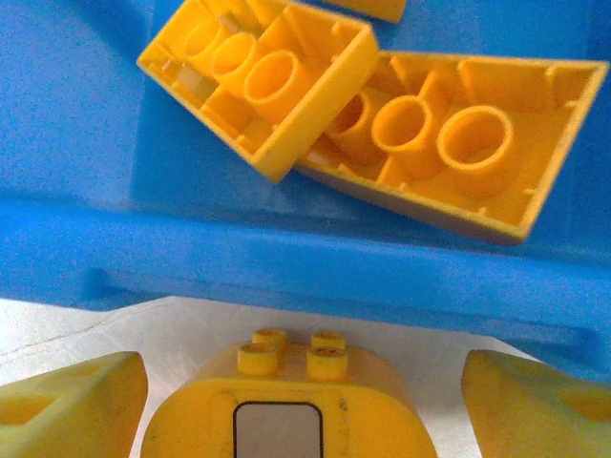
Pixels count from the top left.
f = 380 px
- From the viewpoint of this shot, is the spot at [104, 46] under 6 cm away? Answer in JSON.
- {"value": false}
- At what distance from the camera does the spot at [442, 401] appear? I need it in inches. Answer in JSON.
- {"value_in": 4.1}
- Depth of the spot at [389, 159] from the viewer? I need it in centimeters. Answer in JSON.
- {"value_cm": 8.2}
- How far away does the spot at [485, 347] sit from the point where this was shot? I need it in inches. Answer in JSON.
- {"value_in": 4.1}
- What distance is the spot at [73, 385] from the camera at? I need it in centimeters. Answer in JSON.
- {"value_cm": 7.2}
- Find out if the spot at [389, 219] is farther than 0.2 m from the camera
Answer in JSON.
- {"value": false}
